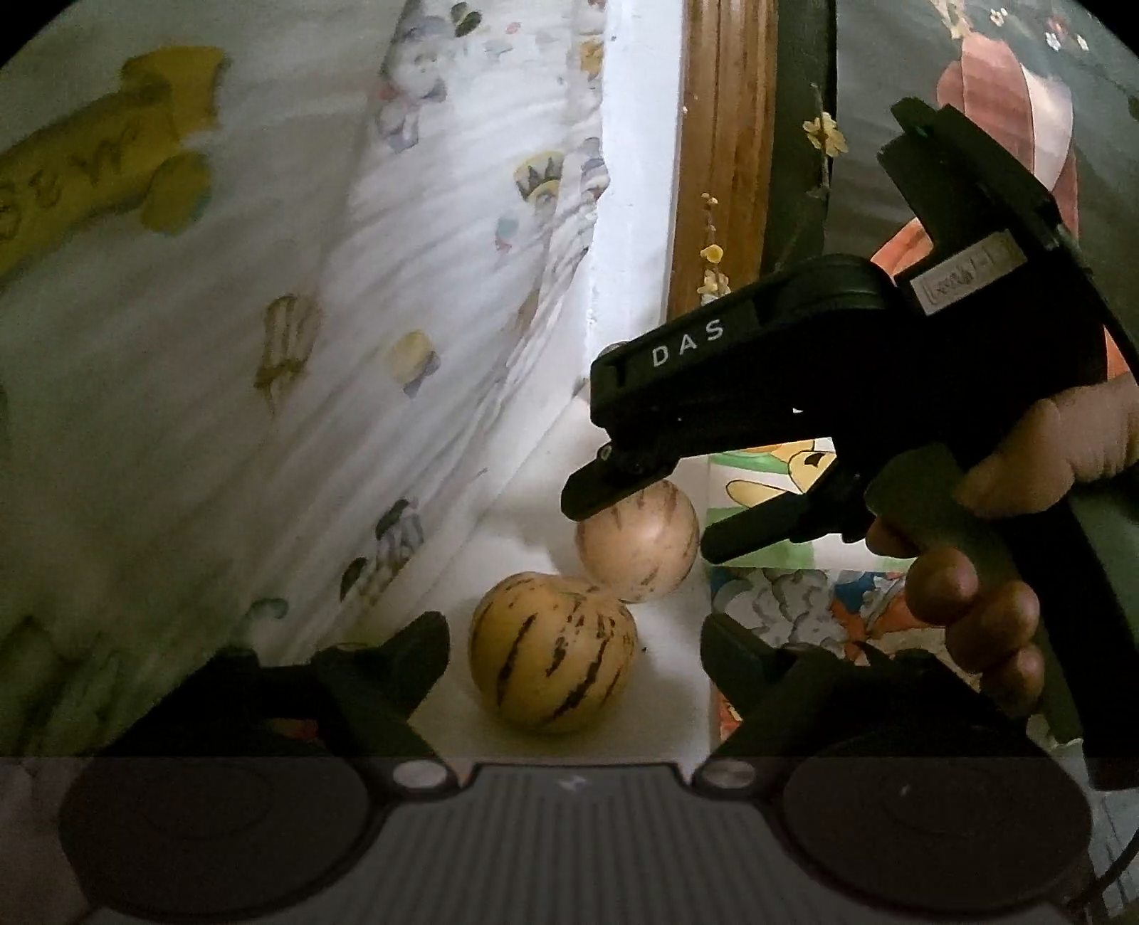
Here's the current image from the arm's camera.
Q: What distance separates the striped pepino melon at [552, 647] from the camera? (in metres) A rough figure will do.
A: Around 0.14 m
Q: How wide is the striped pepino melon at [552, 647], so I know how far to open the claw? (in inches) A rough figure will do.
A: Around 2 in
